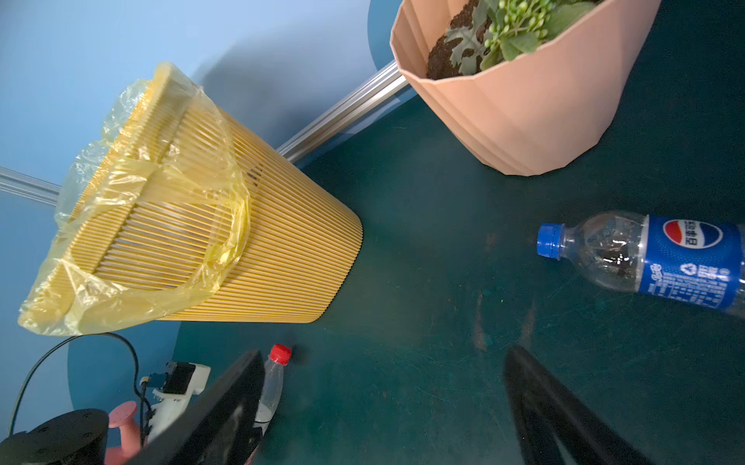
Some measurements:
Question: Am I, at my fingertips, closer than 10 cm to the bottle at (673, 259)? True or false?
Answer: false

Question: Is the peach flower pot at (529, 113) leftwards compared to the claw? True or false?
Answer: false

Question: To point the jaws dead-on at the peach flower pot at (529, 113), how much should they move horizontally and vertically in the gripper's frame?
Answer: 122 mm to the right, 61 mm up

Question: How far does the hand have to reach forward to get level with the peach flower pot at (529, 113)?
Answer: 150 mm

